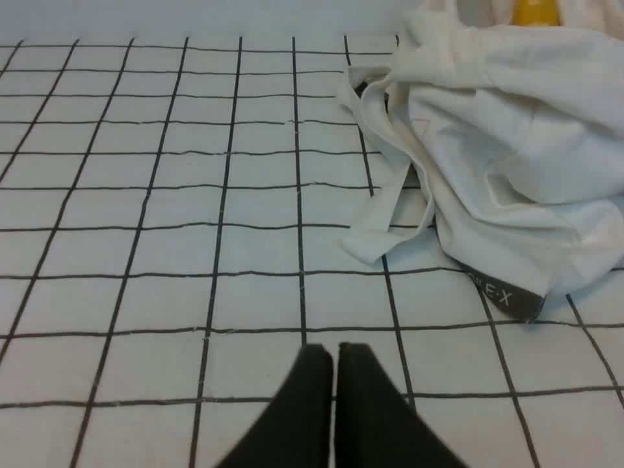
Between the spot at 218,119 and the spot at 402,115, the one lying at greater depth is the spot at 218,119.
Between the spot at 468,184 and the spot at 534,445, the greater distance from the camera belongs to the spot at 468,184.
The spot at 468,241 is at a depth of twelve inches.
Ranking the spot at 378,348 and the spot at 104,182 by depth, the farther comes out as the spot at 104,182.
